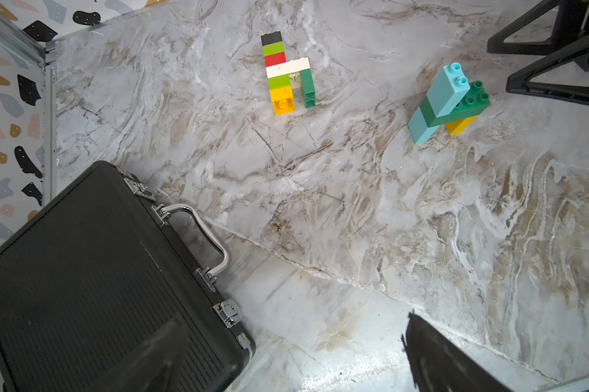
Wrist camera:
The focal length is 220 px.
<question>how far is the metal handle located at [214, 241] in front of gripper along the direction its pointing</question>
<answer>Around 180 millimetres.</answer>
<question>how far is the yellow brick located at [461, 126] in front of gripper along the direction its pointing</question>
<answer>Around 239 millimetres.</answer>
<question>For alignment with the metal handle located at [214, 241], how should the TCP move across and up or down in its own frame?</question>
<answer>Left: 108 millimetres; down: 90 millimetres.</answer>
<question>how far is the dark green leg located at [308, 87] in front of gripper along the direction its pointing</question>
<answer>Around 289 millimetres.</answer>
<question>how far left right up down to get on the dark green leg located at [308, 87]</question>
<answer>Right: 19 millimetres; up: 82 millimetres.</answer>
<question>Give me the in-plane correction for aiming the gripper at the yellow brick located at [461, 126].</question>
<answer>Right: 217 millimetres; up: 40 millimetres.</answer>
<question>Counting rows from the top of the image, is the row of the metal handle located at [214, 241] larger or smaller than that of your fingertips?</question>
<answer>Smaller.</answer>
